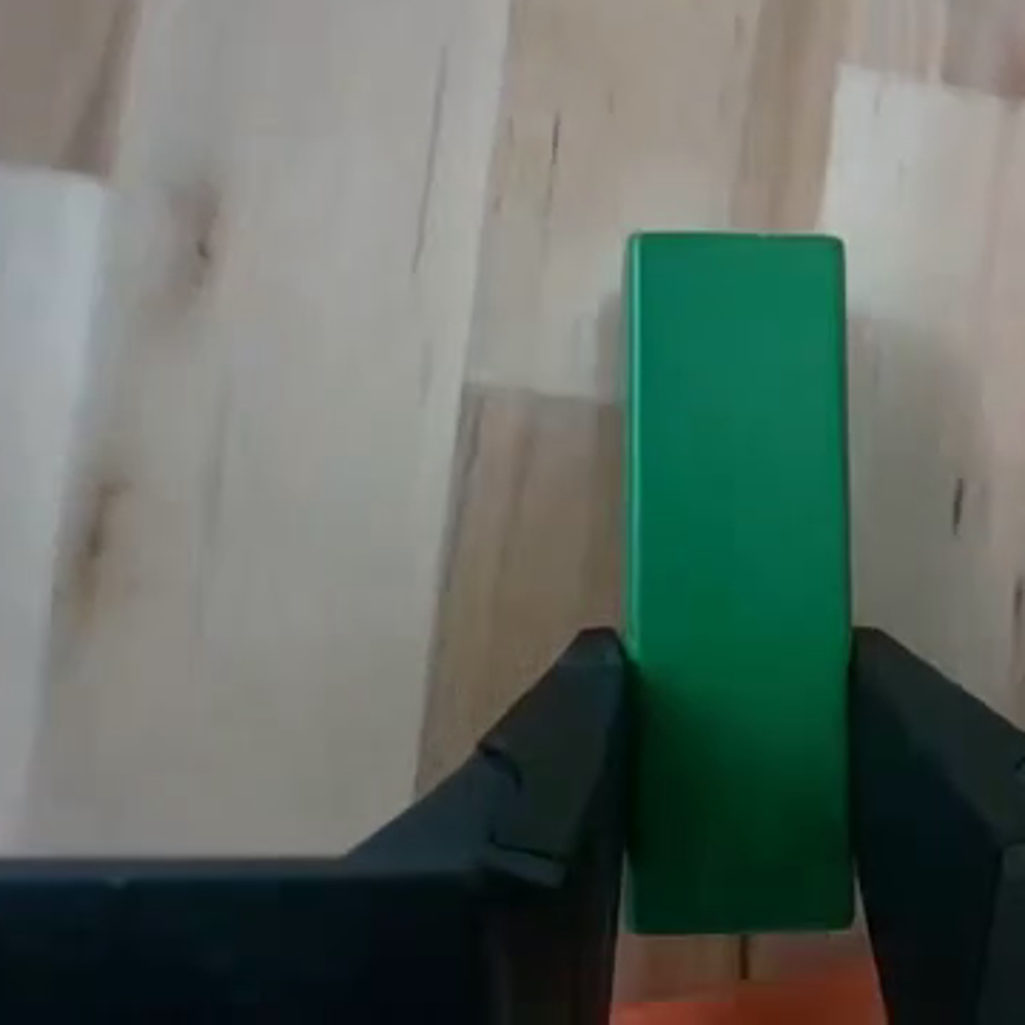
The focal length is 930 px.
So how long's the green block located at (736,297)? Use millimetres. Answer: 67 mm.
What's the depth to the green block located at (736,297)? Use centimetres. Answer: 9.1 cm.
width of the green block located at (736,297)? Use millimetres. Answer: 21 mm.
